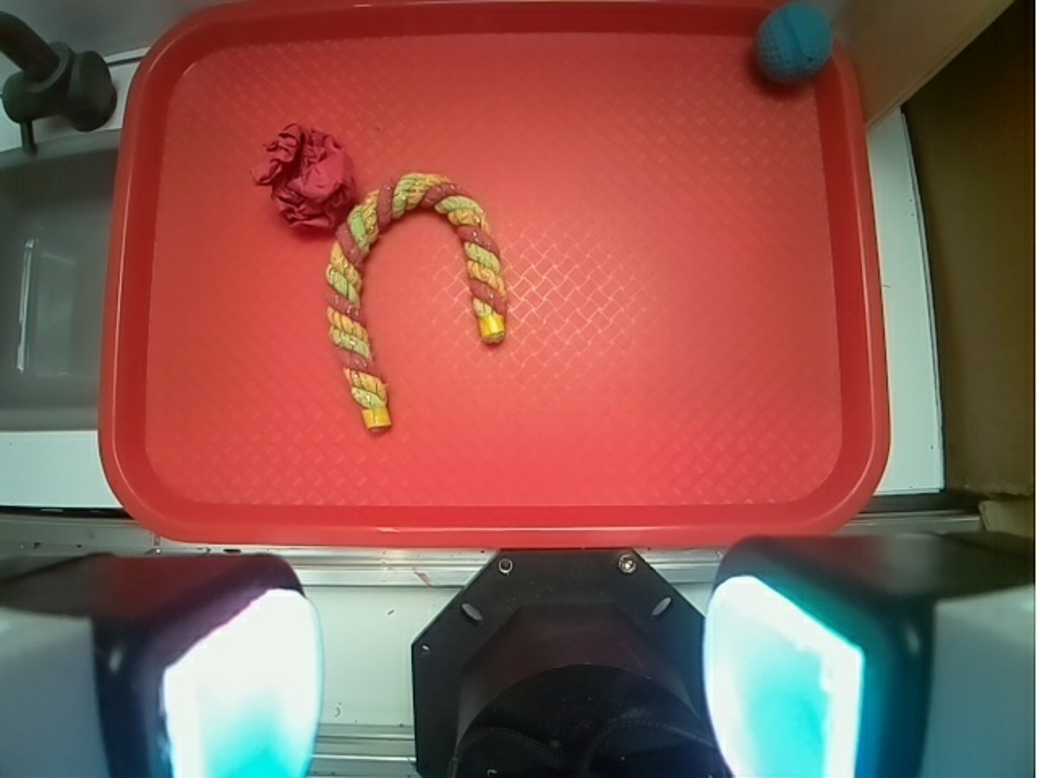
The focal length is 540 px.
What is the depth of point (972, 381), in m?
0.26
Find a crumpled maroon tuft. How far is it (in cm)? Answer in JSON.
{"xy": [305, 175], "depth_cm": 25.6}
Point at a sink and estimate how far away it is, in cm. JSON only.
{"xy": [47, 307], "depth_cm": 29.5}
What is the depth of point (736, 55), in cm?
29.0
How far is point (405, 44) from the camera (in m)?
0.29
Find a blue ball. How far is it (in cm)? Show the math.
Location: (798, 39)
Edge pixels: (755, 42), (833, 42)
Size in pixels = 833 - 755 = 78 px
Physical size ~ 4.0 cm
Depth = focal length * physical size / size in pixels = 540 * 4.0 / 78 = 27.7 cm
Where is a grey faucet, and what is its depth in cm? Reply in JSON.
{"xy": [47, 81], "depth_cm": 26.8}
